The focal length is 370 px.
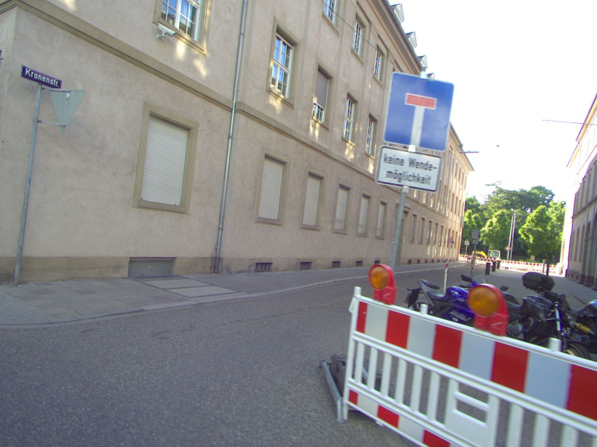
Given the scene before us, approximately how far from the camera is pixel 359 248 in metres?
19.9

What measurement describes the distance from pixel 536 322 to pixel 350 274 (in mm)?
11175

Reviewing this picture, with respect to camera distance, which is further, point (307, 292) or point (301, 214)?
point (301, 214)

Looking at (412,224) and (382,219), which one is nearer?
(382,219)

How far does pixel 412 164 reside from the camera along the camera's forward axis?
3.20 metres

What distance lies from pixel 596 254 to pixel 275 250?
2398 cm

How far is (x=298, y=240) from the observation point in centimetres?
1450

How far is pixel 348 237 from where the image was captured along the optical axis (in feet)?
60.8

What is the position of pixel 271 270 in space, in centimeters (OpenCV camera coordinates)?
(-98, 163, 1318)

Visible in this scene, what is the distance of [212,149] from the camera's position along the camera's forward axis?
10586mm

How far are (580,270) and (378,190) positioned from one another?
20.0 metres

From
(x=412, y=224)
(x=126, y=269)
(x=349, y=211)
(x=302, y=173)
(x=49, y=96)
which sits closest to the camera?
(x=49, y=96)

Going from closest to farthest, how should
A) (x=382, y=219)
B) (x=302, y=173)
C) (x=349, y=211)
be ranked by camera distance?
1. (x=302, y=173)
2. (x=349, y=211)
3. (x=382, y=219)

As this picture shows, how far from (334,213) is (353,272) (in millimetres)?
2924

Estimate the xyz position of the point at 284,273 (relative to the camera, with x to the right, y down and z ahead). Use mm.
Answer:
(-507, 1773, 13477)

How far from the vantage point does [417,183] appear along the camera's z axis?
127 inches

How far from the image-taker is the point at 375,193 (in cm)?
2126

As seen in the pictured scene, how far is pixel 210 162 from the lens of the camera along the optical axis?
10.6m

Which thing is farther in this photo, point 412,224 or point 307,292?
point 412,224

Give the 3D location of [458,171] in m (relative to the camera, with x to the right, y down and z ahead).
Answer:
(1.38, -0.43, 3.16)

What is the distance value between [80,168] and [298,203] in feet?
26.2

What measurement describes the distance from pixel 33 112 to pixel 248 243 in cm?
654

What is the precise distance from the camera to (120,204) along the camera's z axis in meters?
8.39
